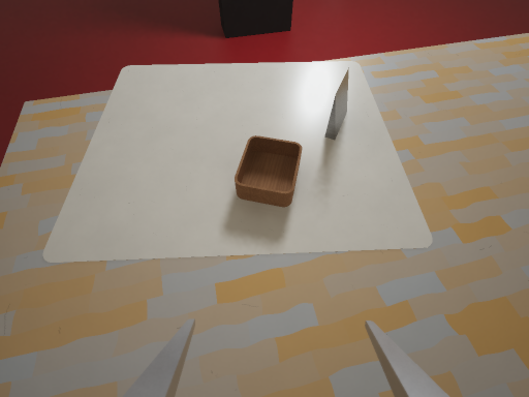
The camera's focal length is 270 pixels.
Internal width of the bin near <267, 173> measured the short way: 7.8 centimetres
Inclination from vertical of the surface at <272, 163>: 90 deg
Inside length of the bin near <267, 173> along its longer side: 9.3 centimetres
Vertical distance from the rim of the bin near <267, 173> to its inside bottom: 3.1 centimetres
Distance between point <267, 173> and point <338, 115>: 15.7 centimetres
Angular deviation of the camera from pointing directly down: 34 deg
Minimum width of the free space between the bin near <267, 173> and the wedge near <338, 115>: 7.3 centimetres
